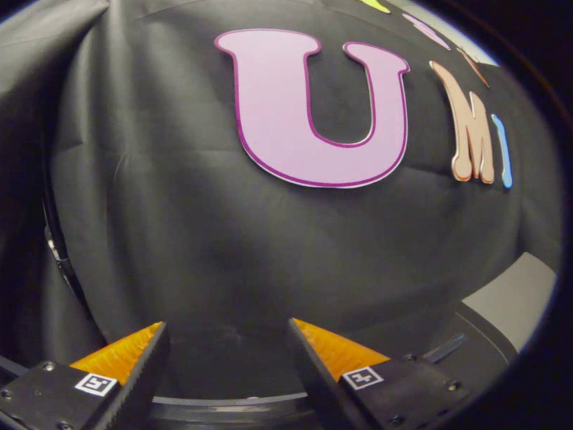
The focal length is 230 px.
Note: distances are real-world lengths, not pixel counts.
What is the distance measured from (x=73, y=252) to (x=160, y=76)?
29.2cm

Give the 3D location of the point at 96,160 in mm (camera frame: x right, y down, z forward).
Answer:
(-215, -82, 199)

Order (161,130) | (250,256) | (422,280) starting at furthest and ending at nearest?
(422,280) → (250,256) → (161,130)

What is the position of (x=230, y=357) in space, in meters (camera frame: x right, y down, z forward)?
(-0.073, 0.254, 0.289)

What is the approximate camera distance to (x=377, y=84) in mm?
247

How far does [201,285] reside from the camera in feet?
0.85

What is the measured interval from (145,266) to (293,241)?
0.600 ft

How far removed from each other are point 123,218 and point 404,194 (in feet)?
1.18

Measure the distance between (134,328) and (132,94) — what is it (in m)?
0.36

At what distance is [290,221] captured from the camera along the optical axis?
0.27 meters

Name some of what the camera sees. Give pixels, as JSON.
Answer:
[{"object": "washing machine", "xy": [232, 418]}, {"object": "grey panel", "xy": [512, 301]}]

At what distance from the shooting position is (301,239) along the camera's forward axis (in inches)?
10.78

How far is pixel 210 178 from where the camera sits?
9.26 inches

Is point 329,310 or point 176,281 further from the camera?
point 329,310

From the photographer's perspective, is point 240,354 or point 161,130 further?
point 240,354

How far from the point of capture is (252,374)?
0.985ft

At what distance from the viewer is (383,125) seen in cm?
26.3

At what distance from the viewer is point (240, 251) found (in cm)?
26.0
